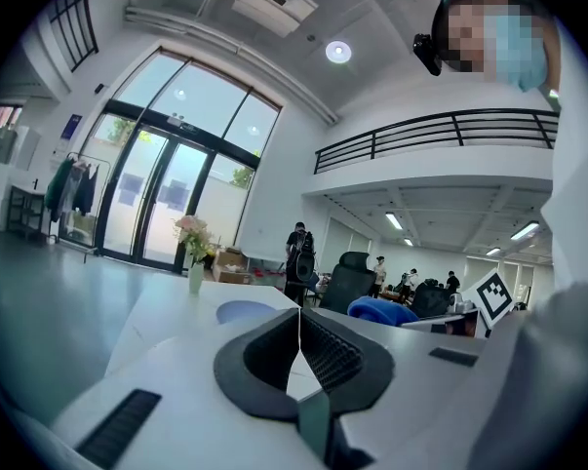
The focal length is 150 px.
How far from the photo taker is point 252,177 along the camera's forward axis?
3.097 meters

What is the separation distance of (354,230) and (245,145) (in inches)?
172.28

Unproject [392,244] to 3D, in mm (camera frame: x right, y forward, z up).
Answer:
(4124, 5459, -385)

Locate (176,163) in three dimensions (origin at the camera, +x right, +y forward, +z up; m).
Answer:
(-2.162, 2.156, 1.324)

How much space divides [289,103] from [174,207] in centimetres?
370.8

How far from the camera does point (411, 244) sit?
469.3 centimetres

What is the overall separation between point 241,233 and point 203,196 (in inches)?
40.90

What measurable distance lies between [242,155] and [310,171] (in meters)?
1.737

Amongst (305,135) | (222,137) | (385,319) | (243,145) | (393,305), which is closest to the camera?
(385,319)

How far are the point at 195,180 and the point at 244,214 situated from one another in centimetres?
115.0

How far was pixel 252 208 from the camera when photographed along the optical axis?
2.856 meters

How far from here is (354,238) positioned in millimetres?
5223

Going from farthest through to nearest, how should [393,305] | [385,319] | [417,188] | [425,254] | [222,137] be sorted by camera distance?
[425,254] → [222,137] → [417,188] → [393,305] → [385,319]

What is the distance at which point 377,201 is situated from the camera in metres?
3.321

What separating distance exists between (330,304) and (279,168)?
2.941 metres

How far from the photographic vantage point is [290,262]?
2429mm

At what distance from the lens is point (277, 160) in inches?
122.31

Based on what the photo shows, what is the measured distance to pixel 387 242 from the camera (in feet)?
18.503

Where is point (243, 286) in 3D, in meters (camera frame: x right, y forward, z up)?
(-0.302, 0.824, -0.304)

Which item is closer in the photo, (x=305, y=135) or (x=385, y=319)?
(x=385, y=319)

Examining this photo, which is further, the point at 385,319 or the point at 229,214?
the point at 229,214

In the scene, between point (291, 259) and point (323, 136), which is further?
point (323, 136)

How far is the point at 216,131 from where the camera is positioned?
2482 mm
